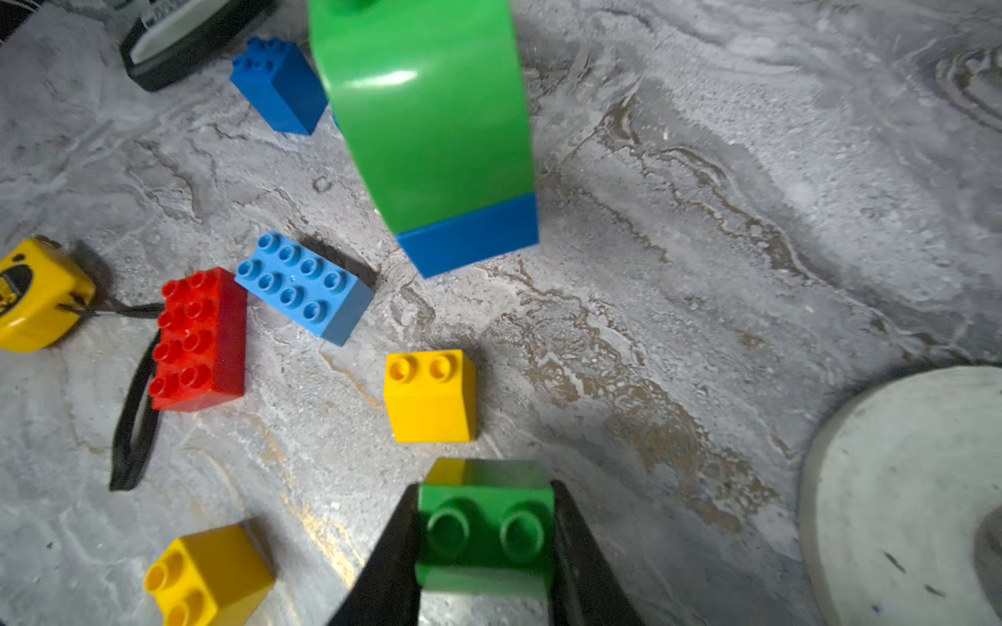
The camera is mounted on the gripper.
Compared with the right side of the image, does the left side show less or more of the blue brick seen at column 321, row 296? Answer: more
Where would you grab the blue brick seen at column 321, row 296, its left or right side, to pull it out toward the nearest side edge of the image? Answer: left
Suppose scene points in front of the lens get negative z values. Which object's z is the maximum of the two, the blue brick seen at column 321, row 296 or the small green brick seen at column 485, row 503? Answer: the small green brick
